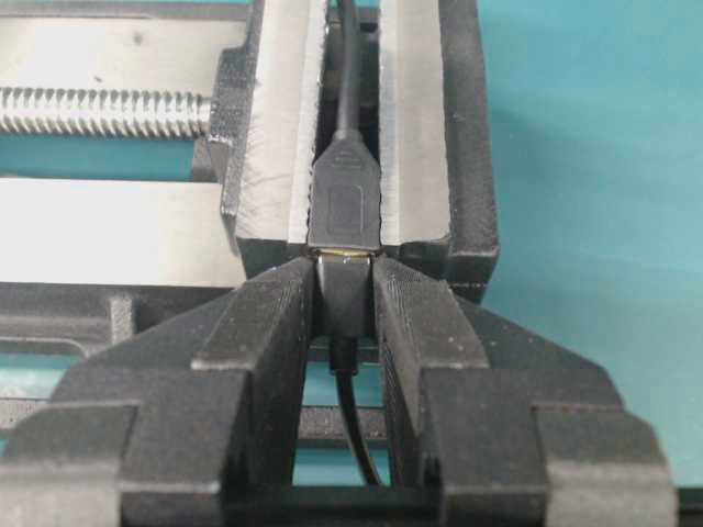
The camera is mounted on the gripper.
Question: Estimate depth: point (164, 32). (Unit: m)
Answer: 0.261 meters

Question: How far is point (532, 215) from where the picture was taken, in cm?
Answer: 26.4 centimeters

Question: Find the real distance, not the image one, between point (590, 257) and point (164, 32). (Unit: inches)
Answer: 6.9 inches

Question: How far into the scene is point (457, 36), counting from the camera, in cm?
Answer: 23.0 centimeters

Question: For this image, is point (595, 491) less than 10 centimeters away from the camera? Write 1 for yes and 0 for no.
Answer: 1

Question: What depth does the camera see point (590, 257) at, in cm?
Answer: 25.3 centimeters

